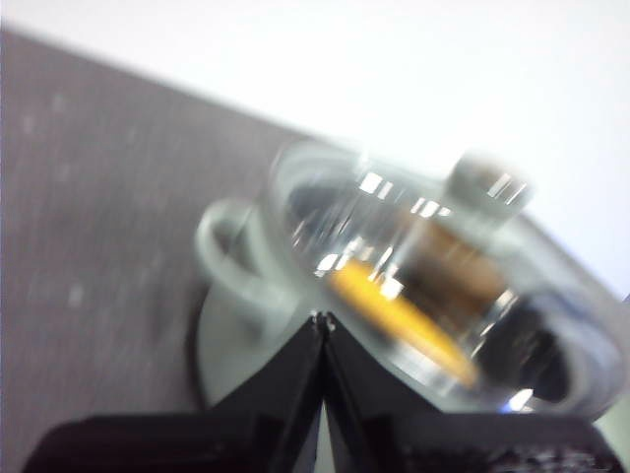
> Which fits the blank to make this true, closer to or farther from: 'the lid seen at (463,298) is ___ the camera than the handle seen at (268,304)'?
farther from
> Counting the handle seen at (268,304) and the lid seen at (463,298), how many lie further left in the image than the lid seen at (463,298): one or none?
one
